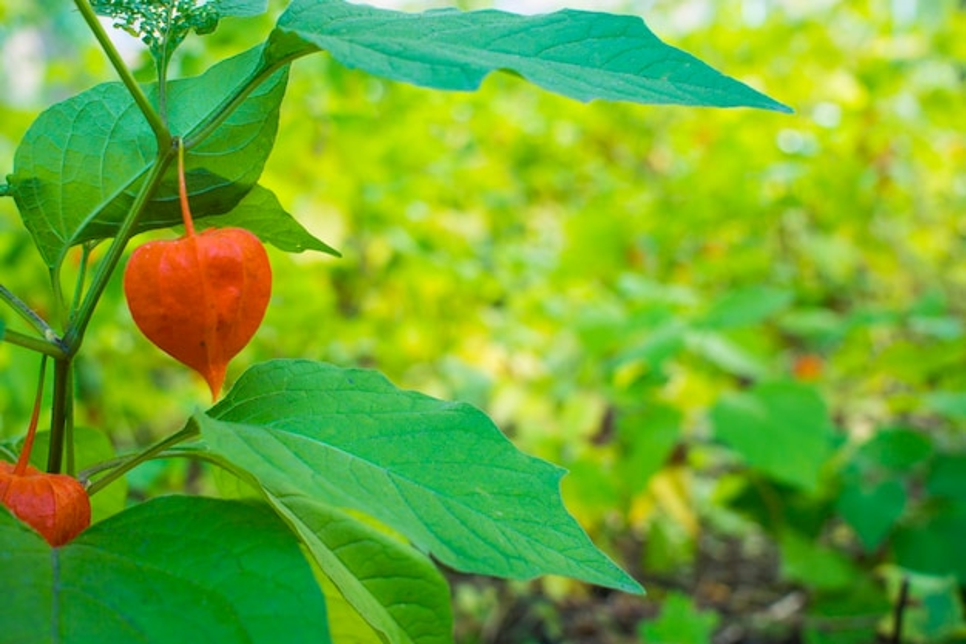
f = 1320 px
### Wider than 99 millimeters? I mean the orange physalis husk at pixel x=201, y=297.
No.

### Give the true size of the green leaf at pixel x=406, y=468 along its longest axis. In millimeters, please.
Approximately 134 millimeters.

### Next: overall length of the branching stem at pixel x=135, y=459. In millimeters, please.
41 millimeters end to end.

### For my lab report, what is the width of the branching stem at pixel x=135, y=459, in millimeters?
Maybe 3 millimeters.

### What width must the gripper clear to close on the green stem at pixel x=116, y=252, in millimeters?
Somewhere near 5 millimeters.

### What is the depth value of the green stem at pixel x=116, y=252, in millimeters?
Roughly 417 millimeters.

